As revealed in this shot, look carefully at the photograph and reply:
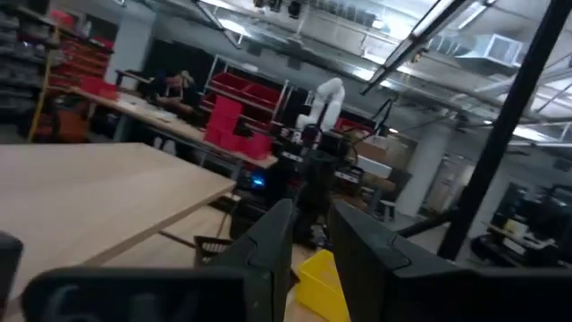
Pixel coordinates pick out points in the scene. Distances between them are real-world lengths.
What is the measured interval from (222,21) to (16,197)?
5.398 metres

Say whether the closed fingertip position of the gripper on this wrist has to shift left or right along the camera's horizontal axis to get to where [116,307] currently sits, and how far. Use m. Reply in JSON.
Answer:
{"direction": "left", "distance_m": 0.031}

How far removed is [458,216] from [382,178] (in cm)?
176.3

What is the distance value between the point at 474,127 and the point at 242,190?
398.3cm

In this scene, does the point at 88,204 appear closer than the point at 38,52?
Yes

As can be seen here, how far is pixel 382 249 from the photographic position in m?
0.067

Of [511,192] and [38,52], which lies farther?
[511,192]

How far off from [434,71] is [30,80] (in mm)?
5261

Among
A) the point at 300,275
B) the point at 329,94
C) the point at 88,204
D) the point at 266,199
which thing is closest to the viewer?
the point at 88,204

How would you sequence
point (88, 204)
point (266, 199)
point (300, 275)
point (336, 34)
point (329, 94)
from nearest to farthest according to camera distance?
point (88, 204) < point (300, 275) < point (329, 94) < point (266, 199) < point (336, 34)

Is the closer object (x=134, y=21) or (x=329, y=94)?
(x=329, y=94)

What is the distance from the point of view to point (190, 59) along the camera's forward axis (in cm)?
490.4

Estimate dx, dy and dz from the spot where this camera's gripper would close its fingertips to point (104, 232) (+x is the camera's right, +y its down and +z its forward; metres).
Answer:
(-0.153, 0.034, 0.113)

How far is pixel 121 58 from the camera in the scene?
4.794 metres

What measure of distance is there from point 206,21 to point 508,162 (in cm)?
566.5

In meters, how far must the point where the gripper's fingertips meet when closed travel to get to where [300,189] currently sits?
0.647

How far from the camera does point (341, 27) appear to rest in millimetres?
4542

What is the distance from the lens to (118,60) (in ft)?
15.688

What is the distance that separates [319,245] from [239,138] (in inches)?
72.18

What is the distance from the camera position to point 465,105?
4.776 metres

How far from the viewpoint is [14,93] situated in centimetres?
316.0

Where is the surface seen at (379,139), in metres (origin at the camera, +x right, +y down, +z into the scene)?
(0.928, -0.245, 2.931)

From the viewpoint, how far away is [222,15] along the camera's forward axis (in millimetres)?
4939

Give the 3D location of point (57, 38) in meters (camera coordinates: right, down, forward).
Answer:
(-2.716, -1.476, 3.373)

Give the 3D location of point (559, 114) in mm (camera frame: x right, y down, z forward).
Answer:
(3642, -658, 3831)

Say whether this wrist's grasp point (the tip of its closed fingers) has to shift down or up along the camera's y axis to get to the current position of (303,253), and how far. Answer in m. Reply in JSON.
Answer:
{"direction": "down", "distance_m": 0.203}

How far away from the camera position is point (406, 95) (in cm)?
489.8
